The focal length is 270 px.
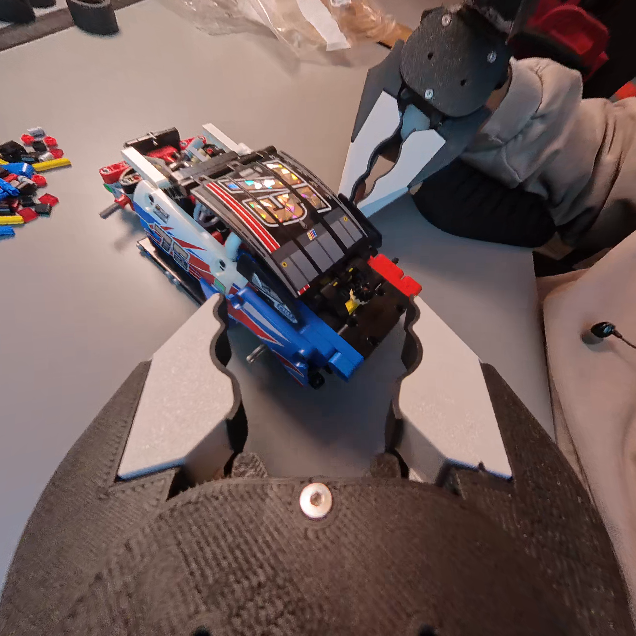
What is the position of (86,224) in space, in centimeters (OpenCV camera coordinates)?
(-17.0, -6.9, 19.6)

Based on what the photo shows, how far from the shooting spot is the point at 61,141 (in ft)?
0.73

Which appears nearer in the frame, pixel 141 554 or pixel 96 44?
pixel 141 554

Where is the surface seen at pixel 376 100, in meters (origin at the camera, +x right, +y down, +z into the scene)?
(0.046, -0.171, 0.210)

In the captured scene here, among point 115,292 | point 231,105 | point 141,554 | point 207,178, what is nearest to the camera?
point 141,554

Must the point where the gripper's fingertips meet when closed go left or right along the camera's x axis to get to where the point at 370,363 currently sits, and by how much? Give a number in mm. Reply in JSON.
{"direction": "right", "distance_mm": 40}

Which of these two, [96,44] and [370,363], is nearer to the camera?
[370,363]

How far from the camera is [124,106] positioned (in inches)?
10.23

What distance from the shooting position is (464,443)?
0.210 feet

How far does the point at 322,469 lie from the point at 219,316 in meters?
0.12

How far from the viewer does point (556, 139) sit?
0.890ft

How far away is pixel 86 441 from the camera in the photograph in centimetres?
6.4

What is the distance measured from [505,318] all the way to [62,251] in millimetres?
367

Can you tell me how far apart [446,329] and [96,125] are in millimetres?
336

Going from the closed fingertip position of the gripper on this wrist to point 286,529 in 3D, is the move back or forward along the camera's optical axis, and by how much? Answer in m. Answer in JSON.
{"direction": "back", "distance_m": 0.106}

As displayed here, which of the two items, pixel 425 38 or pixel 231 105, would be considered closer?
pixel 425 38

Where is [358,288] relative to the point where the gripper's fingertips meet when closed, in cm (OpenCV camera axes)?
(2.5, -0.4, 1.0)

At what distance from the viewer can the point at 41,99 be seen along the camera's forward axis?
23.8cm

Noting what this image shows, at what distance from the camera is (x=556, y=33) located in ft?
2.29

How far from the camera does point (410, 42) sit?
192 mm

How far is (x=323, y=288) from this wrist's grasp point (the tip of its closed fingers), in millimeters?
5

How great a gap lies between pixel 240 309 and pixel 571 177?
38.2cm

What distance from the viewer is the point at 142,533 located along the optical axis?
0.05 m

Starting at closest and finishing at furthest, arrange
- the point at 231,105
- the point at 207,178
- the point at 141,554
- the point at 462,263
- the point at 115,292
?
the point at 141,554, the point at 207,178, the point at 115,292, the point at 462,263, the point at 231,105

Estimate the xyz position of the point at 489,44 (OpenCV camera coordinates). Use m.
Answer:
(0.117, -0.187, 0.182)

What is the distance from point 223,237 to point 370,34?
48.9 centimetres

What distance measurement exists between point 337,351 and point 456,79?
21.4 cm
